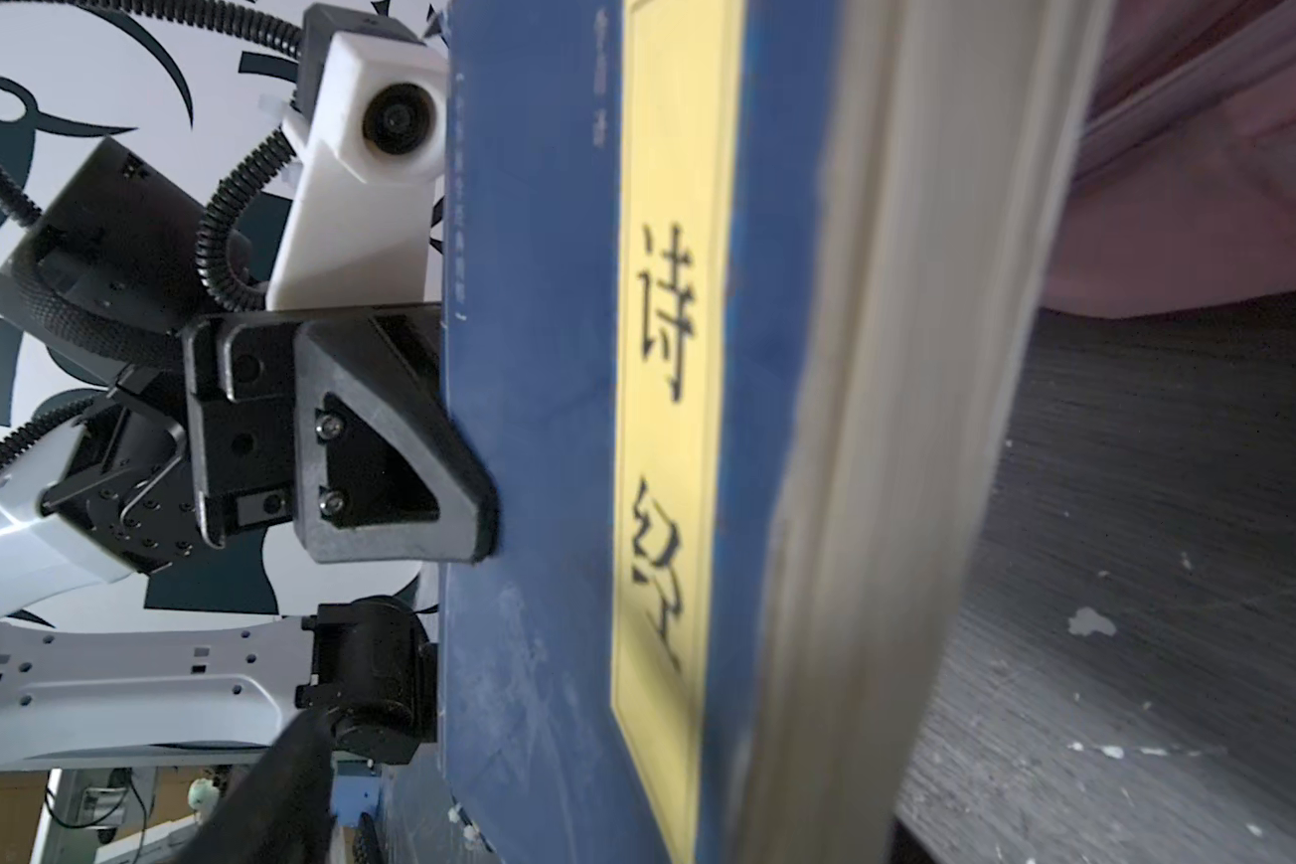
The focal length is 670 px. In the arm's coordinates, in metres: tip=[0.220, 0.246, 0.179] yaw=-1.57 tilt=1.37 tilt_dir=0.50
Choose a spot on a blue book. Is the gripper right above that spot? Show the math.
Blue book: at (774, 64)
Going straight down, the gripper lands at: (1209, 758)
Error right in the picture ≈ 0.077 m (measured parallel to the ground, though from here the point appears left of the landing spot)
Error up in the picture ≈ 0.036 m
Picture right, in the arm's axes = (cos(yaw), sin(yaw)) = (cos(-1.57), sin(-1.57)) = (0.001, -1.000)
Picture up, in the arm's axes = (-sin(yaw), cos(yaw)) = (1.000, 0.001)
Move = error right * picture right + error up * picture up = 0.077 * (0.001, -1.000) + 0.036 * (1.000, 0.001) = (0.036, -0.077) m
New position = tip + move = (0.220, 0.246) + (0.036, -0.077) = (0.256, 0.169) m
Distance to move = sqrt(0.036^2 + (-0.077)^2) = 0.085 m
Lined up (within 0.02 m)? 0.085 >= 0.02, so no
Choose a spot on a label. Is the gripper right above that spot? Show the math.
Label: at (682, 10)
Going straight down, the gripper lands at: (1209, 758)
Error right in the picture ≈ 0.070 m (measured parallel to the ground, though from here the point appears left of the landing spot)
Error up in the picture ≈ 0.052 m
Picture right, in the arm's axes = (cos(yaw), sin(yaw)) = (cos(-1.57), sin(-1.57)) = (0.001, -1.000)
Picture up, in the arm's axes = (-sin(yaw), cos(yaw)) = (1.000, 0.001)
Move = error right * picture right + error up * picture up = 0.070 * (0.001, -1.000) + 0.052 * (1.000, 0.001) = (0.052, -0.070) m
New position = tip + move = (0.220, 0.246) + (0.052, -0.070) = (0.272, 0.176) m
Distance to move = sqrt(0.052^2 + (-0.070)^2) = 0.087 m
Lined up (within 0.02 m)? 0.087 >= 0.02, so no
